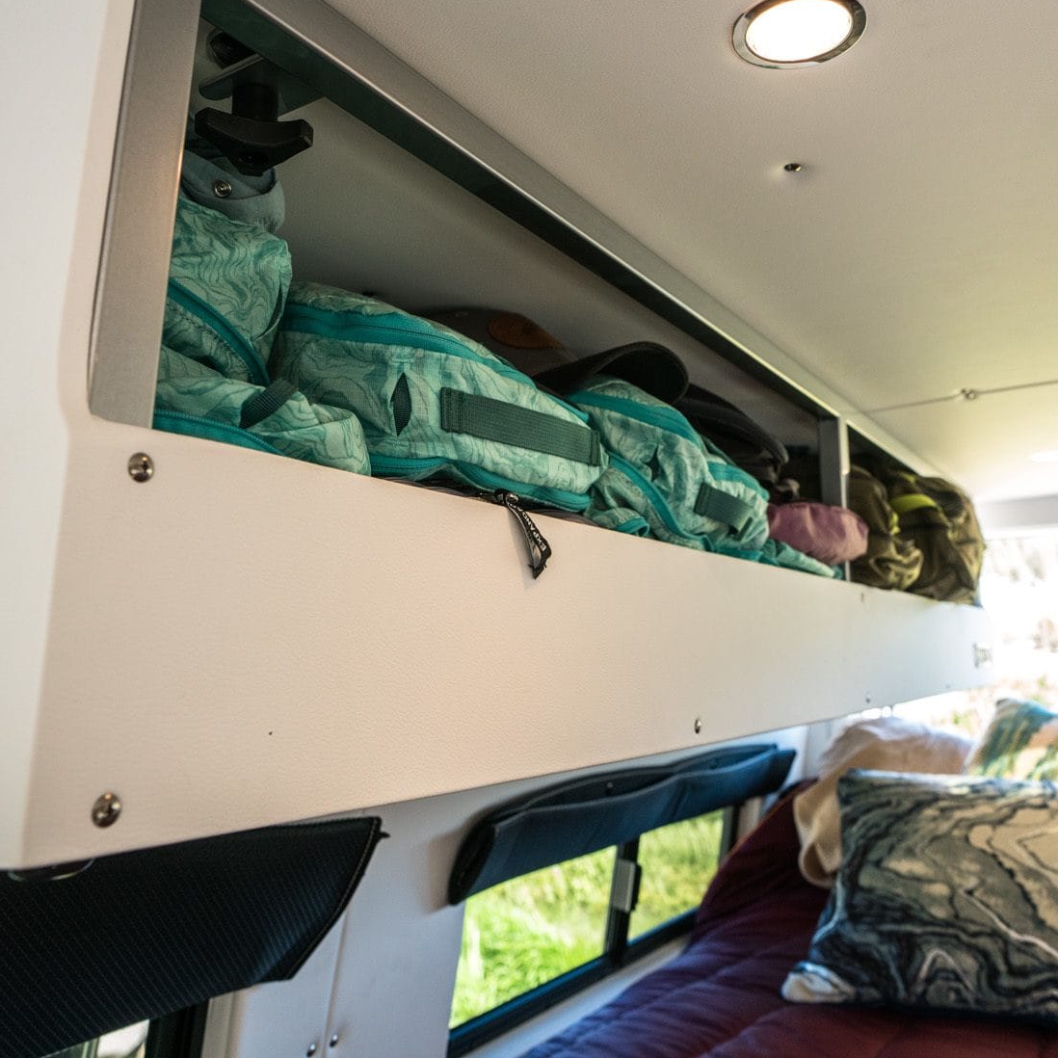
Q: Would you say the teal packing cube at (436, 399) sits under 500 millimeters away from the camera?
A: no
Q: Along the viewing direction, how far away is point (298, 514) in millimetres?
A: 686
Q: Which is the more faraway one, point (1055, 880) or point (361, 597)?
A: point (1055, 880)
Q: If I drew a straight line from point (361, 597) to the teal packing cube at (436, 399), how long would it be in millimetres?
A: 173
Q: i need the depth for point (39, 503)
Measure in millimetres.
A: 594
